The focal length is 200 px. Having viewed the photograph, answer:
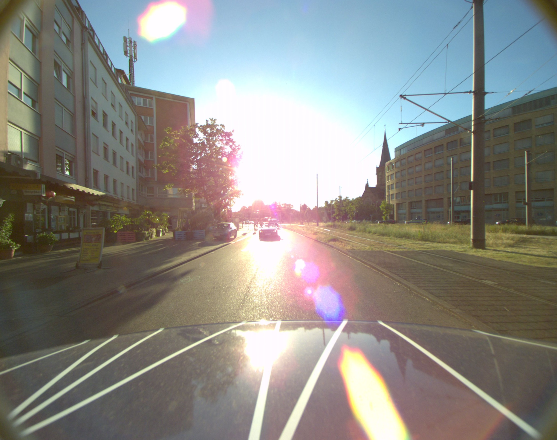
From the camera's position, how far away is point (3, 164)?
28.1ft

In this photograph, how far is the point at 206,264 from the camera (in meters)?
8.02

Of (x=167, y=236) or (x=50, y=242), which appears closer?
(x=50, y=242)

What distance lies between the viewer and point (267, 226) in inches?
840

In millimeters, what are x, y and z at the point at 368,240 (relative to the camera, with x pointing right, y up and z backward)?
(6711, -1374, -14783)

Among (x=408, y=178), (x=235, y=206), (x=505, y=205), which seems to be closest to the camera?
(x=235, y=206)

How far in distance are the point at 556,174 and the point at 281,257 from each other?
5921 cm

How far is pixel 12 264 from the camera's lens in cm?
793

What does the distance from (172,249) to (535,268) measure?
52.0ft

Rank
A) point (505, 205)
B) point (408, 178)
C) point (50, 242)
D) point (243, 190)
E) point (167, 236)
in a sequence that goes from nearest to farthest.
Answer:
point (50, 242) < point (167, 236) < point (243, 190) < point (505, 205) < point (408, 178)

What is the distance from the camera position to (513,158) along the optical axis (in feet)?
133

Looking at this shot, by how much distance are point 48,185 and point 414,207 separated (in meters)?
78.5

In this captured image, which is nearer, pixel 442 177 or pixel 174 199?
pixel 174 199

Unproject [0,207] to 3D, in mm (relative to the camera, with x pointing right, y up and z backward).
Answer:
(-11648, 627, -8175)

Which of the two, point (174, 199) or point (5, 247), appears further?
point (174, 199)

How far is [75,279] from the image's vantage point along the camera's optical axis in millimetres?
5912

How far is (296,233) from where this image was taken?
23.2 metres

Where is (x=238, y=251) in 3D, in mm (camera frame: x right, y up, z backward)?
(-2361, -1658, -11214)

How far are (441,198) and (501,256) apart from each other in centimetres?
5579

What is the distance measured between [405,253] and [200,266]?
9179 mm

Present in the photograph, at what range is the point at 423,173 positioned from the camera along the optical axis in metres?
55.8

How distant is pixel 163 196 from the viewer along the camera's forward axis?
32732 mm

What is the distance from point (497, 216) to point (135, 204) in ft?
222
